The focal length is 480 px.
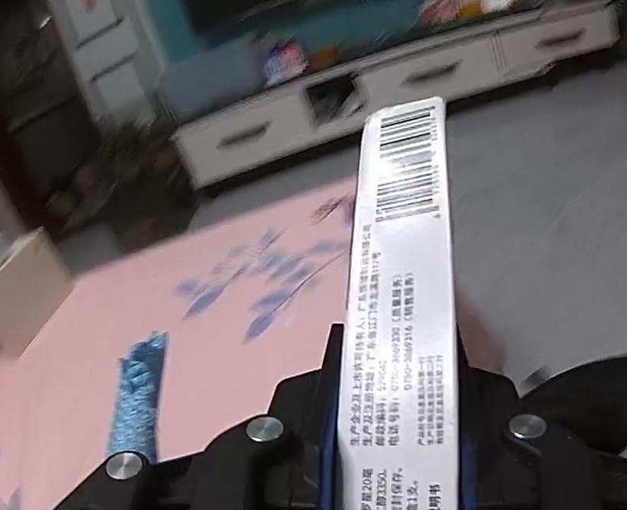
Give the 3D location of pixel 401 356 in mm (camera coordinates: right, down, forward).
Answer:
(16, 19, 87)

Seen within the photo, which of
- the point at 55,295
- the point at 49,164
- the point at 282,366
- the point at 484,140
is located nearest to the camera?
the point at 282,366

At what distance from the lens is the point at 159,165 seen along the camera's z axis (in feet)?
7.097

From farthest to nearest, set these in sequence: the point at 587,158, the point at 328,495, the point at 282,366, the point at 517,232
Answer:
the point at 587,158
the point at 517,232
the point at 282,366
the point at 328,495

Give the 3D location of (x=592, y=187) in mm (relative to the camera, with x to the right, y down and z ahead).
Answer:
(751, -176, 1119)

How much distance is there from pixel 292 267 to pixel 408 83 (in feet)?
5.061

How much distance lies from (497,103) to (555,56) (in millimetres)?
342

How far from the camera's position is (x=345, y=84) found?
190.6 cm

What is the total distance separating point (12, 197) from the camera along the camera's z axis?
8.937ft

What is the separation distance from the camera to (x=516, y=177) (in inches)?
52.28

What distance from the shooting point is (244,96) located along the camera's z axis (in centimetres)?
196.7

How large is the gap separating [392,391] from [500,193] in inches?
52.40

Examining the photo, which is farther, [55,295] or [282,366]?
[55,295]

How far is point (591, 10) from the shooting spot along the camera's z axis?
1.620 meters

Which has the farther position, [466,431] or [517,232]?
[517,232]

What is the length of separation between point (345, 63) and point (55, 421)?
1.735m

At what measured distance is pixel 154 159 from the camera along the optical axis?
215.4cm

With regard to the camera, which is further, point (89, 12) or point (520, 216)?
point (89, 12)

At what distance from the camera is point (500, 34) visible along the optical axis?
171.1cm

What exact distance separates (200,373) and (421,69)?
5.615 ft

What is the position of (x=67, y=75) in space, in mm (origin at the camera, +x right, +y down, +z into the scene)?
(-1678, -1112, 2681)

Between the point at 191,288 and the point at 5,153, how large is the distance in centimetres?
292.6

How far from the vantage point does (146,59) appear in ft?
6.958
